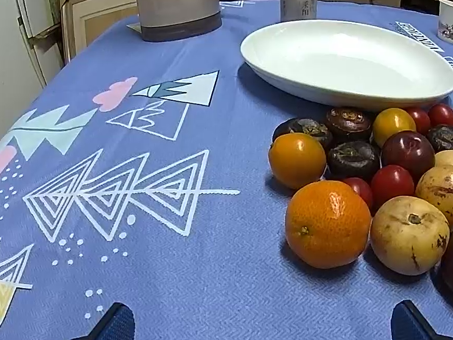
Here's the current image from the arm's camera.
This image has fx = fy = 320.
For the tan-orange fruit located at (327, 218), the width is 4.5cm.
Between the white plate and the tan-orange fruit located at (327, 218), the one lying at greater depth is the white plate.
